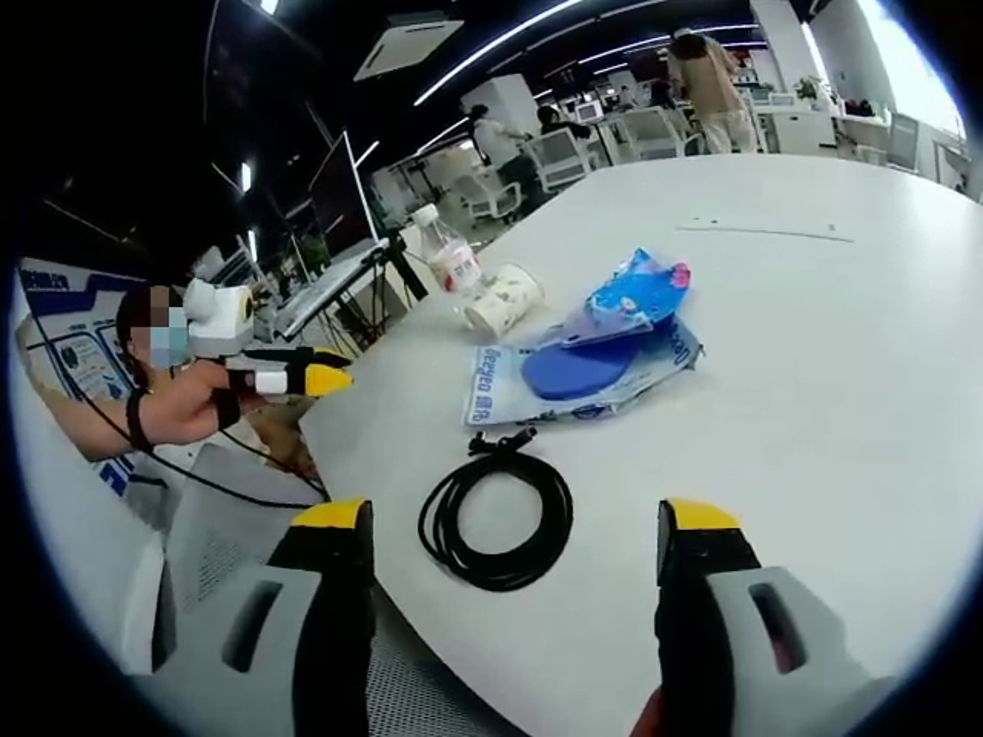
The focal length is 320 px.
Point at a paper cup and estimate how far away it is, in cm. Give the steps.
Location: (513, 292)
Opposite edges: (485, 285), (520, 320)
Span in pixels = sqrt((520 - 485)**2 + (320 - 285)**2) = 49 px
True span ~ 5.9 cm
Depth = focal length * true span / span in pixels = 320 * 5.9 / 49 = 38.5 cm
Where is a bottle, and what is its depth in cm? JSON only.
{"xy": [449, 254], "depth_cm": 37.6}
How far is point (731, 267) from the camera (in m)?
0.30
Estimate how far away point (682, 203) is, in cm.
48.1
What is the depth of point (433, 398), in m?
0.36
